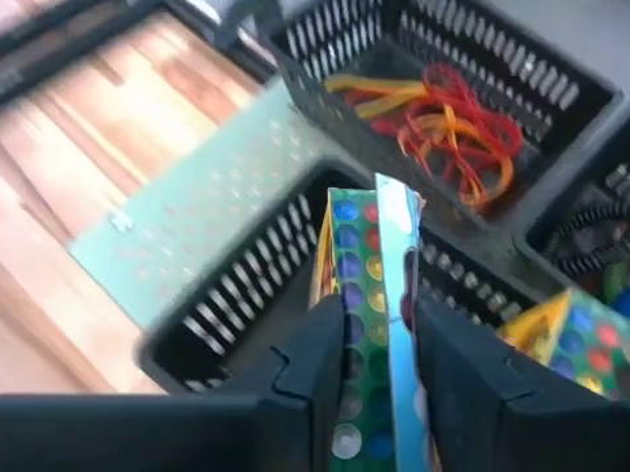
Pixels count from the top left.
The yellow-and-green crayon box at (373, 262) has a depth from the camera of 0.104 m.
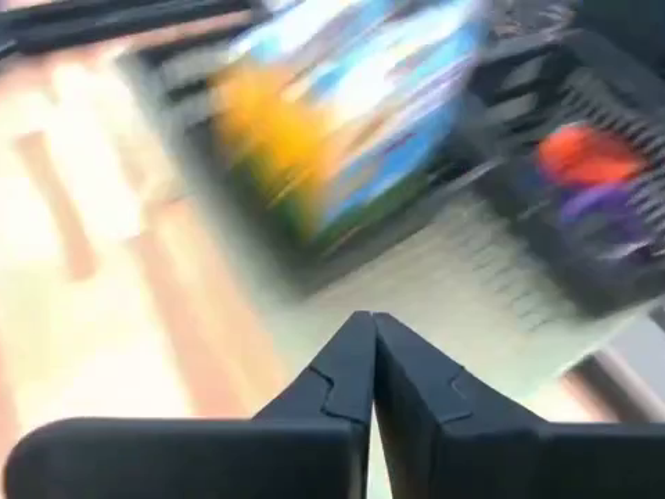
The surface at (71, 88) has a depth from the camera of 0.507 m.
